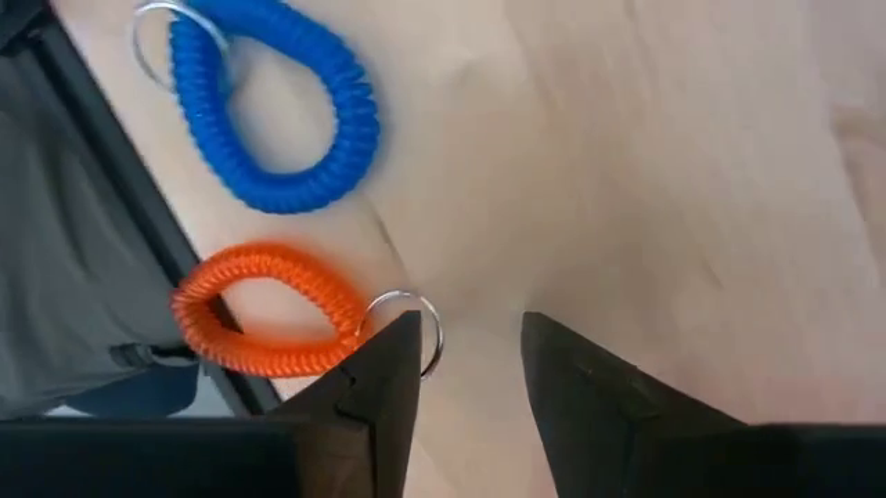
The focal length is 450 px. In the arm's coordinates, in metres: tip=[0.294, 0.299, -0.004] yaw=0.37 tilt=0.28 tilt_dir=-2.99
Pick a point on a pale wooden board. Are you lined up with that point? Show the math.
Pale wooden board: at (611, 187)
Going straight down, the gripper lands at: (485, 320)
Gap right in the image ≈ 0.026 m
Gap up in the image ≈ 0.035 m
Image right, in the arm's axes = (cos(yaw), sin(yaw)) = (cos(0.37), sin(0.37)) = (0.932, 0.362)
Image up, in the arm's axes = (-sin(yaw), cos(yaw)) = (-0.362, 0.932)
Move = gap right × image right + gap up × image up = 0.026 × (0.932, 0.362) + 0.035 × (-0.362, 0.932) = (0.012, 0.042) m
Target = tip + move = (0.294, 0.299) + (0.012, 0.042) = (0.306, 0.341) m
Length of the move = √(0.012² + 0.042²) = 0.044 m
Lined up (within 0.02 m)? 0.044 ≥ 0.02, so no
